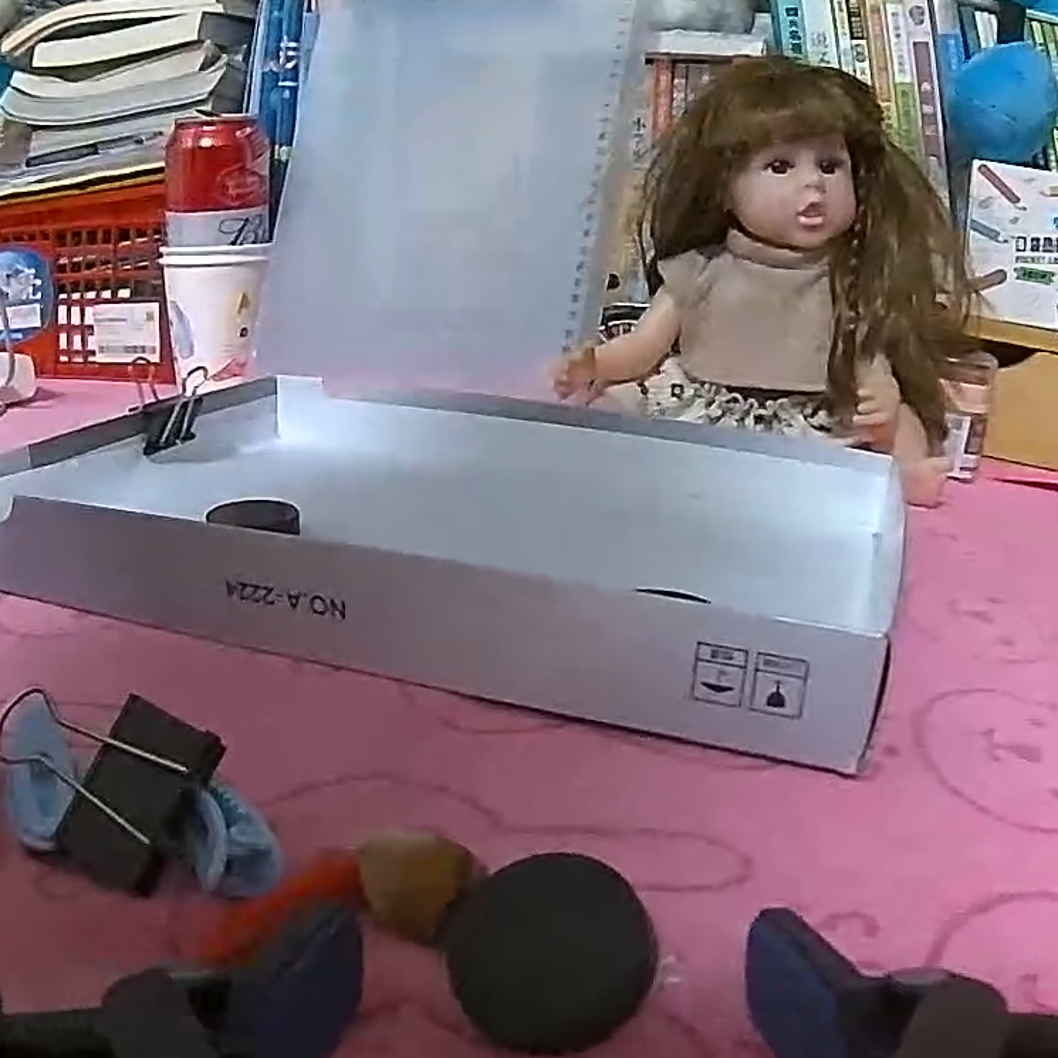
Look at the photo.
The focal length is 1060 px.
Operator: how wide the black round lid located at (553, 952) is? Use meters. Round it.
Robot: 0.03 m.
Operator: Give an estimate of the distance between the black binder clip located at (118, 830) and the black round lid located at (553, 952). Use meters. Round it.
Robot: 0.08 m.
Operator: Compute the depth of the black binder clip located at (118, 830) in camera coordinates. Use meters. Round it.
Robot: 0.18 m.
